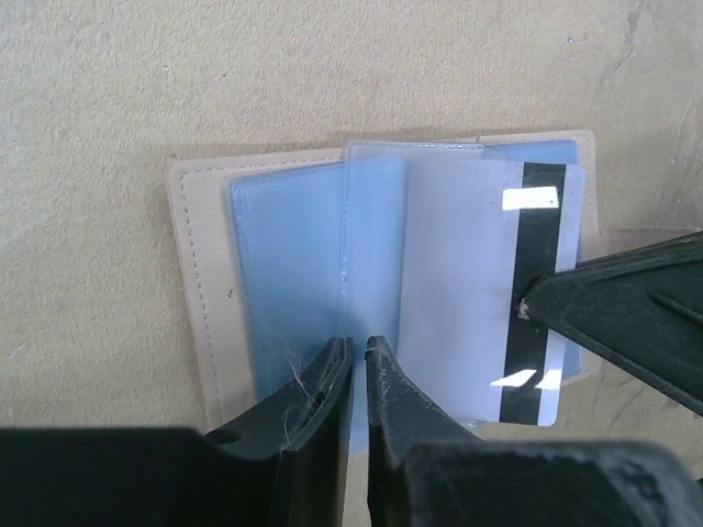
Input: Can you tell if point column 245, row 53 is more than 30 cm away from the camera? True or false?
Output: false
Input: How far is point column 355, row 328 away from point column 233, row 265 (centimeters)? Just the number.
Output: 4.3
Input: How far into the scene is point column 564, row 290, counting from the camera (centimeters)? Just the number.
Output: 13.8
